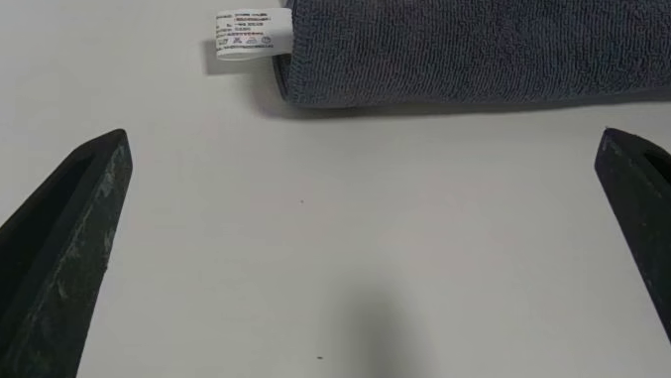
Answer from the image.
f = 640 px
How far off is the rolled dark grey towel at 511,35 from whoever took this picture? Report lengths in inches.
In camera coordinates, the rolled dark grey towel at 511,35 has a depth of 9.1 inches.
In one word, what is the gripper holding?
Nothing
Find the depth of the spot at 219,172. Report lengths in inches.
The spot at 219,172 appears at a camera distance of 9.2 inches.
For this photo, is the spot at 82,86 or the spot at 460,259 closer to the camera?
Comparing how far the spot at 82,86 and the spot at 460,259 are from the camera, the nearer is the spot at 460,259.
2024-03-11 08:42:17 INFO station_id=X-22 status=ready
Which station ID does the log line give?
X-22
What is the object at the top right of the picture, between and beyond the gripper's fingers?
a dark grey towel
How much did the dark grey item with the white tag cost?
The photo can't tell us what it cost.
